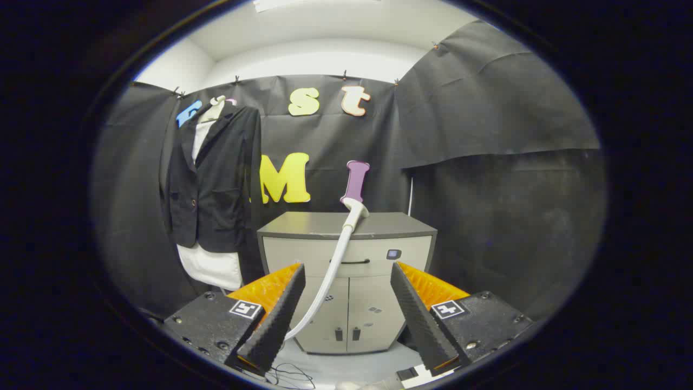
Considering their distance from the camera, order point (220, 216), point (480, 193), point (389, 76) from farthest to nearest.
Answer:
point (389, 76) → point (480, 193) → point (220, 216)

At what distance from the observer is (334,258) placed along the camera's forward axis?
0.38 meters

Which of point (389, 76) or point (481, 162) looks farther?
point (389, 76)

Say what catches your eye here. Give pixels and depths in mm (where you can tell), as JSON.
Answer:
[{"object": "black jacket", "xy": [214, 179], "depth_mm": 445}, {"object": "grey cabinet", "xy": [346, 282], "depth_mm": 441}, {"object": "white shirt", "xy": [210, 267]}, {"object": "garment steamer", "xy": [354, 209], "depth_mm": 565}]

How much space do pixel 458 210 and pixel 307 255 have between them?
0.60 m

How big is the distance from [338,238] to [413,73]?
1.07 metres

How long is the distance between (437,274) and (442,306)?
83.0 centimetres

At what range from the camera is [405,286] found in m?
0.10

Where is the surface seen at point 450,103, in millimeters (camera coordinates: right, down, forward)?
(407, -445, 526)

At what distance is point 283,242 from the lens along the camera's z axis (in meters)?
0.41

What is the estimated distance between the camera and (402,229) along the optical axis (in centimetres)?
47.1

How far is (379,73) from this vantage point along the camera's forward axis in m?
0.92

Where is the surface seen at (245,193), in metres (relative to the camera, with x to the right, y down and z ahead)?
(-0.353, -0.014, 0.506)

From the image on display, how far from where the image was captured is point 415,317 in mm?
72

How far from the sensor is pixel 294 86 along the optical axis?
2.880 ft

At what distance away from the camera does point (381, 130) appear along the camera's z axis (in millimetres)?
993

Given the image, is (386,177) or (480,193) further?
(386,177)

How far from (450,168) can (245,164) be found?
0.81 metres
